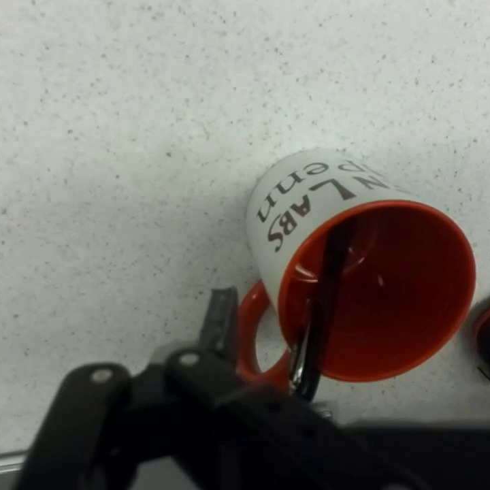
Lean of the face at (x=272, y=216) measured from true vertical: 0°
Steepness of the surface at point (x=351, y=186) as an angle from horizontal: 90°
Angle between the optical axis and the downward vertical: 23°
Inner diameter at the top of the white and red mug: 3.1 in
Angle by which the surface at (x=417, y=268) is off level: 85°
